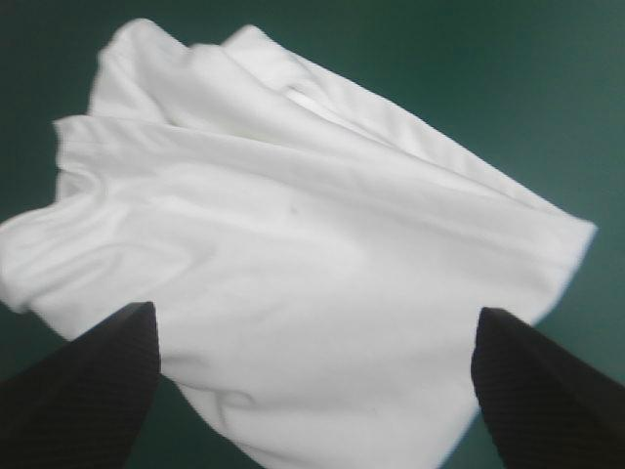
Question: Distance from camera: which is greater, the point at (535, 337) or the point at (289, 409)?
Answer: The point at (289, 409).

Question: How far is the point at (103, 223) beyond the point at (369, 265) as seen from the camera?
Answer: 0.039 m.

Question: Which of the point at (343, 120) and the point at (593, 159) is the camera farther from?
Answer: The point at (343, 120).

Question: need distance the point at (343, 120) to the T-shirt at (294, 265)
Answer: 0.085 m.

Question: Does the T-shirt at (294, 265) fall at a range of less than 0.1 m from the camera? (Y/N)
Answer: N.

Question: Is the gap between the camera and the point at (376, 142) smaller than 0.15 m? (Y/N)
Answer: N.

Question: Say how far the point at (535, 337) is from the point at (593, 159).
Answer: 0.159 m.

